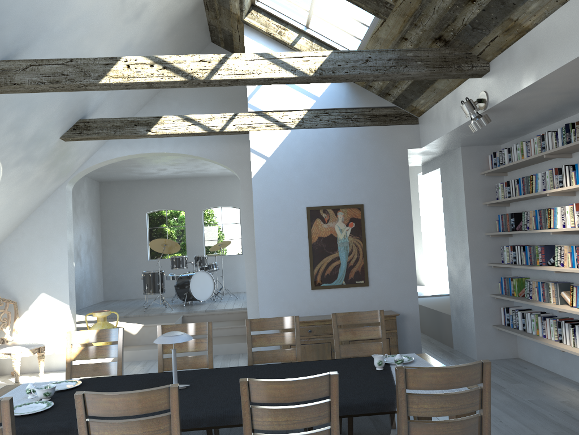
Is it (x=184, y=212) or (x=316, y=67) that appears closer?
(x=316, y=67)

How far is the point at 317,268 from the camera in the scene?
20.8 ft

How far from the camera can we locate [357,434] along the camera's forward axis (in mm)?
2773

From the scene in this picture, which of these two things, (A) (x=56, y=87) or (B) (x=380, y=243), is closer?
(A) (x=56, y=87)

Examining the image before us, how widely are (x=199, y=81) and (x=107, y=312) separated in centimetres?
471

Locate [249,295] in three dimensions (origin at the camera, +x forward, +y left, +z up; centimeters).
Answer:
(752, 61, -117)

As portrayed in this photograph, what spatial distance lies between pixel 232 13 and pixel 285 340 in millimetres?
4208

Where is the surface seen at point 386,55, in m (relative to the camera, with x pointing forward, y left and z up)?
(4.53, -0.88, 1.46)

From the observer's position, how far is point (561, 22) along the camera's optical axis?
354 cm

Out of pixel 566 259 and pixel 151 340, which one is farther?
pixel 151 340

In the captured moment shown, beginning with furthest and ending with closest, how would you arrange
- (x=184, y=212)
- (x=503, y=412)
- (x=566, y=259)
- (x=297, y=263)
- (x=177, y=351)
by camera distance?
(x=184, y=212) → (x=297, y=263) → (x=566, y=259) → (x=503, y=412) → (x=177, y=351)

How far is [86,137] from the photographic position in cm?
625

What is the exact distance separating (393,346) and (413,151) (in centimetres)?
257

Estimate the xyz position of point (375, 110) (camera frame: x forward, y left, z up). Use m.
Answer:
(6.53, -1.12, 1.39)

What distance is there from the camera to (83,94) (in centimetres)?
586

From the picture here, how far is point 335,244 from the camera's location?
20.9 ft

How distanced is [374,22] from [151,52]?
2.85m

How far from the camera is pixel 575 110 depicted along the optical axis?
16.1ft

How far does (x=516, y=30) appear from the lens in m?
4.00

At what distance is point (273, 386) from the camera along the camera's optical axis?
2.31 meters

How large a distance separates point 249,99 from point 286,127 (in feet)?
1.93

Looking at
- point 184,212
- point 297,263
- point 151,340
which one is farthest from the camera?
point 184,212

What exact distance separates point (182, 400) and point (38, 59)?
125 inches
